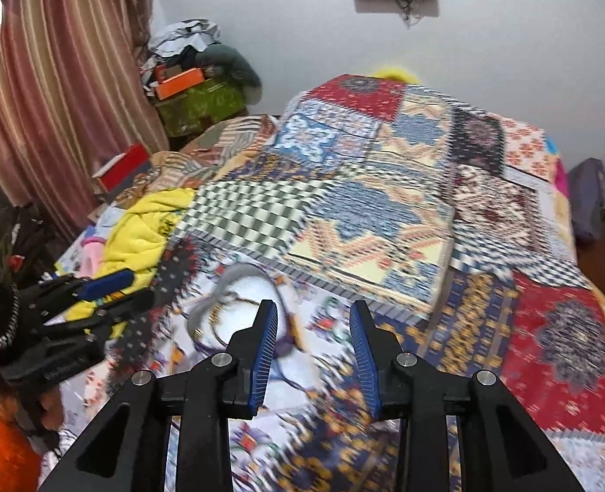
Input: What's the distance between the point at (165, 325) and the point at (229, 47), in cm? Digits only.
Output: 161.4
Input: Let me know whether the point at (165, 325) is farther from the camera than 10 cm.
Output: yes
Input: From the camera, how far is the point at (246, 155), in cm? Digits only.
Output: 67.5
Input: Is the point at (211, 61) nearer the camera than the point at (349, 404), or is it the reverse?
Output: point at (349, 404)
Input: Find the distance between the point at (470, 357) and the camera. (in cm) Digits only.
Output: 19.9
